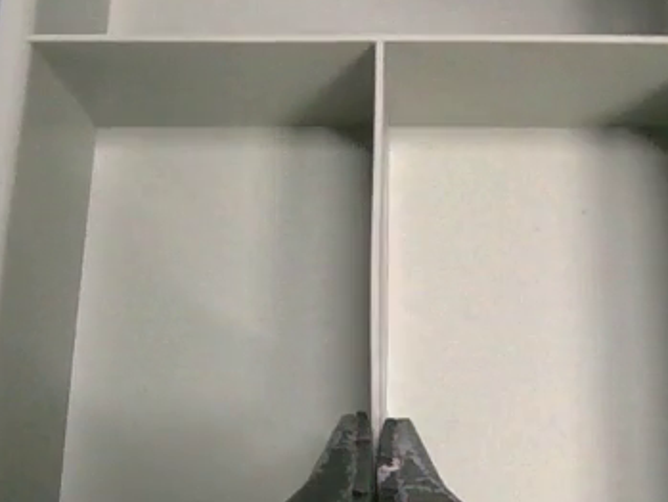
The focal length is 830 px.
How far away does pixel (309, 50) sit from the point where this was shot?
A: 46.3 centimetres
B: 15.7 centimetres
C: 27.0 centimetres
B
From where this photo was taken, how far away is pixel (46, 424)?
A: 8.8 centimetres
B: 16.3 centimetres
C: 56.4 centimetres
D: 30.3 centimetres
B
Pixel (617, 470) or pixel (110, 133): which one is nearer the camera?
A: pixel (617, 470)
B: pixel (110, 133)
A
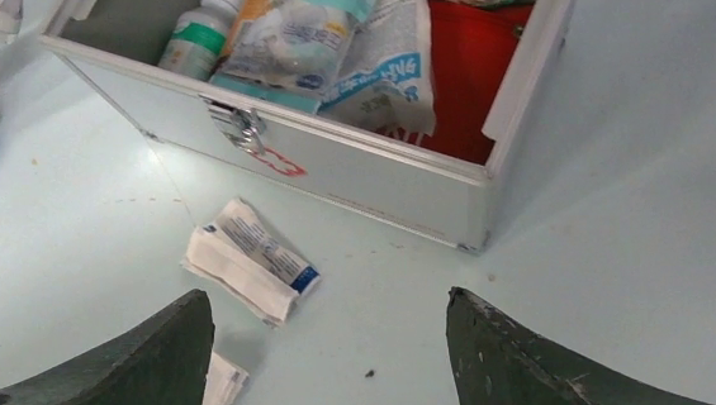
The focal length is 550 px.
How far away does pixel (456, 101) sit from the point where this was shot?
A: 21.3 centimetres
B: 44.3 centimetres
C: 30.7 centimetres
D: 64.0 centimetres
C
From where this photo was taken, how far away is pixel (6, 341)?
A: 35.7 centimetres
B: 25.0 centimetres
A
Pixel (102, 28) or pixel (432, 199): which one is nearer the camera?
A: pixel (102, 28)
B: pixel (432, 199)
B
